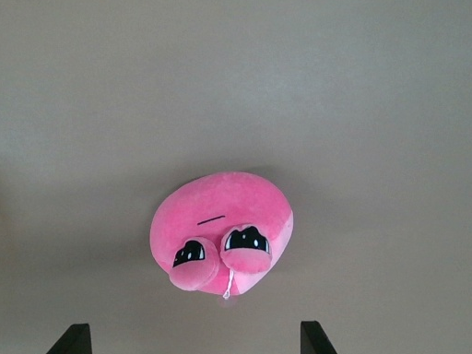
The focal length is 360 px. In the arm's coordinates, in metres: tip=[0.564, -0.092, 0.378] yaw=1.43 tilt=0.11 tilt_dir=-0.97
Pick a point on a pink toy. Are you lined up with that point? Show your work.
Pink toy: at (220, 232)
Going straight down, the gripper lands at: (225, 208)
Gap right in the image: about -0.006 m
Gap up in the image: about -0.025 m
Image right, in the arm's axes = (cos(yaw), sin(yaw)) = (cos(1.43), sin(1.43)) = (0.140, 0.990)
Image up, in the arm's axes = (-sin(yaw), cos(yaw)) = (-0.990, 0.140)
Move = gap right * image right + gap up * image up = -0.006 * (0.140, 0.990) + (-0.025) * (-0.990, 0.140) = (0.024, -0.009) m
Goal = tip + move = (0.564, -0.092) + (0.024, -0.009) = (0.588, -0.101) m
Length of the move = sqrt(0.024^2 + (-0.009)^2) = 0.026 m
Lined up (within 0.02 m)? 0.026 >= 0.02, so no
